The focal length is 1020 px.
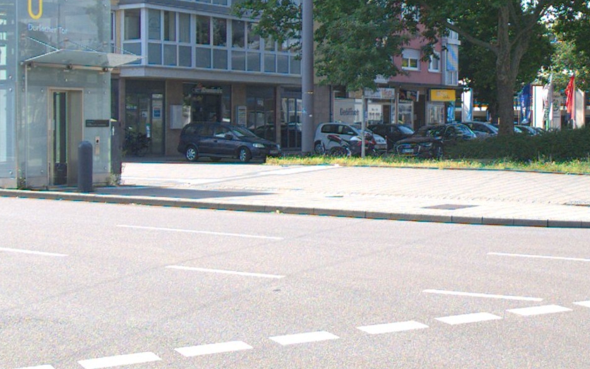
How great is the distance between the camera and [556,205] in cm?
1849

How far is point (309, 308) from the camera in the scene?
8371 millimetres

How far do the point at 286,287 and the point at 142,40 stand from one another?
112ft

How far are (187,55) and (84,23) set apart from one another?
66.5 ft

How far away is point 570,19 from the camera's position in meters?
47.8

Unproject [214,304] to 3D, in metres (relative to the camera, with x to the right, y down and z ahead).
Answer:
(-0.66, 0.94, 8.52)

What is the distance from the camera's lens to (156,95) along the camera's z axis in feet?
146

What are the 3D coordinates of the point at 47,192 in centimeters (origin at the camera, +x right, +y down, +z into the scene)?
(-534, 15, 2243)

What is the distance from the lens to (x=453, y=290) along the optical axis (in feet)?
29.3

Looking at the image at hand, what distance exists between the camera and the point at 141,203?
66.5 ft

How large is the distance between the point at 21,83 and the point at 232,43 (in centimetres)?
2435

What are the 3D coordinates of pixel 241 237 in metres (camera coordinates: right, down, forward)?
(-0.70, 0.67, 13.56)

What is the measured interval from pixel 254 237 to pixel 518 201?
7.54 metres

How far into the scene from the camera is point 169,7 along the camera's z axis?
1691 inches

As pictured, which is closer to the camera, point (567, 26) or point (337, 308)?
point (337, 308)

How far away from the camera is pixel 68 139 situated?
25.7 meters

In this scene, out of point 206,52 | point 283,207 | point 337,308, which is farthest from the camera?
point 206,52

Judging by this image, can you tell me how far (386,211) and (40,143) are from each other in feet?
30.6

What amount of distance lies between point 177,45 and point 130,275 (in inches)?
1344

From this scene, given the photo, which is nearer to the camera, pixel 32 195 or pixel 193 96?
pixel 32 195

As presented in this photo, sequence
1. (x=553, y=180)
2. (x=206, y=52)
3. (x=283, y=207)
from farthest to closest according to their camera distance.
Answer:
(x=206, y=52) → (x=553, y=180) → (x=283, y=207)

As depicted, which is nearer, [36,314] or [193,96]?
[36,314]

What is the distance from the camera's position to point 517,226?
49.8 feet
